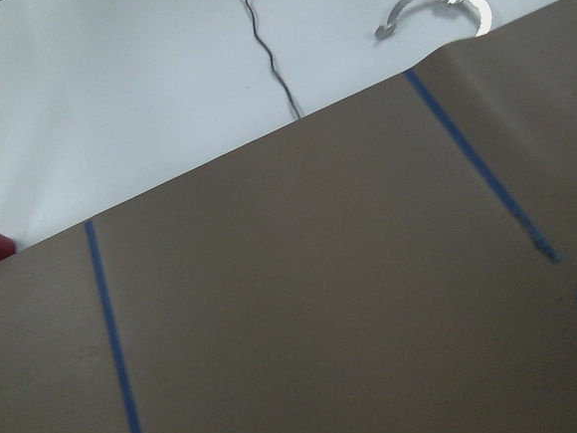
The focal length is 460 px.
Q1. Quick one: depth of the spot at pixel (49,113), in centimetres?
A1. 76.7 centimetres

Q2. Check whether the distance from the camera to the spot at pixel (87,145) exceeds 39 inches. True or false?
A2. false

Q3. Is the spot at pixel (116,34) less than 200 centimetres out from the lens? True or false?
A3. true

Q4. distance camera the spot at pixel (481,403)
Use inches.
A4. 14.1 inches

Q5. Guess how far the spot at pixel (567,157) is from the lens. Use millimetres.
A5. 422 millimetres

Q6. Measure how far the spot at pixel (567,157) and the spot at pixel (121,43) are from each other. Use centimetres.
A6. 69.9 centimetres

